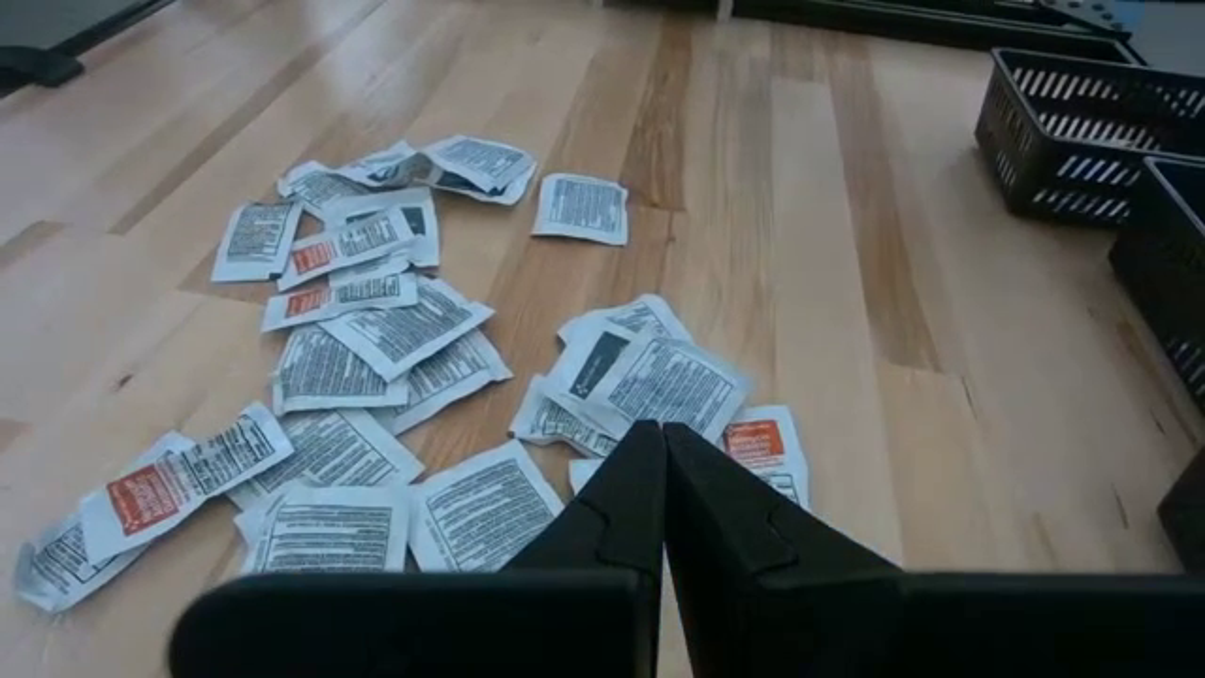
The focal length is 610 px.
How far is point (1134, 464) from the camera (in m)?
0.240
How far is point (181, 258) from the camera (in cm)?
27.7
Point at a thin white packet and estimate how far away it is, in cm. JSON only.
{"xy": [153, 498], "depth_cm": 19.4}
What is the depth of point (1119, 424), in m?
0.253
